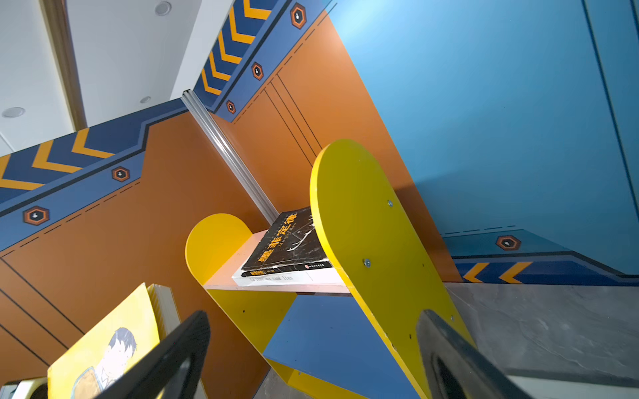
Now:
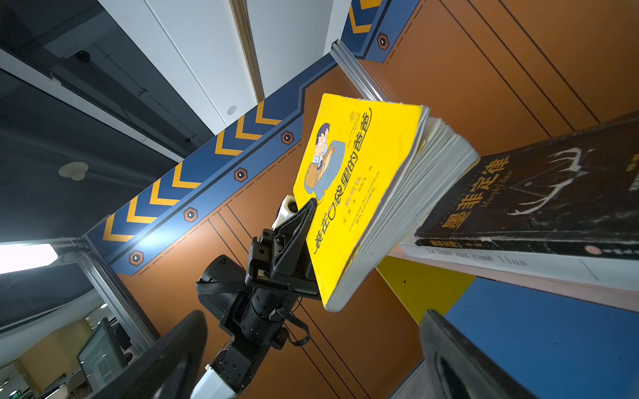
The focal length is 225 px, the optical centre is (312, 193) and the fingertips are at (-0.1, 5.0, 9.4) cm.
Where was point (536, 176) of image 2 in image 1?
[302, 227]
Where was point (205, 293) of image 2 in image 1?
out of view
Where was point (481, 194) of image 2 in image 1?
[281, 237]
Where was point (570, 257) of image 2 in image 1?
[303, 271]
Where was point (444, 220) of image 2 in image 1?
[260, 256]
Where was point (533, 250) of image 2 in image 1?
[291, 270]
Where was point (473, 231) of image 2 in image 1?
[270, 262]
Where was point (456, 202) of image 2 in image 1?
[268, 243]
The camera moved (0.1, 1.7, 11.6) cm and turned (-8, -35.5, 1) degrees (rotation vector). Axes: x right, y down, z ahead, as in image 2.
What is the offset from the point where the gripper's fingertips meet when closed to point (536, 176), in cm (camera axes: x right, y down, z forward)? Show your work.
Match in image 1: (302, 227)
Lens distortion: small
Corrected for the turn = (302, 227) rotated by (8, 35.5, -1) degrees = (458, 196)
Disparity in x = 458 - 536 = -78 px
Pixels from centre = 458 - 312 = 146 px
Depth = (focal length * move right - pixels from centre * move ahead) / disparity = (225 * 0.1 - 146 * 11.6) / (-78) = (22.5 - 1693.6) / (-78) = -1671.1 / (-78) = 21.4 cm
Right of the camera ≈ 21.5 cm
Down from the camera ≈ -1.5 cm
From the fingertips = (right, down, depth) - fingertips = (21.5, -1.5, 21.4) - (-0.1, 5.0, 9.4) = (21.6, -6.5, 12.0) cm
Is that point where the fingertips would close? no
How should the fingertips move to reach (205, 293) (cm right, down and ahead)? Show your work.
Match in image 1: out of view, so can't triangulate
Depth ≈ 30.3 cm
Right of the camera ≈ -14.4 cm
Down from the camera ≈ 12.6 cm
From the fingertips = (right, down, depth) - fingertips = (-14.4, 12.6, 30.3) - (-0.1, 5.0, 9.4) = (-14.3, 7.6, 20.9) cm
Is that point where the fingertips would close? no
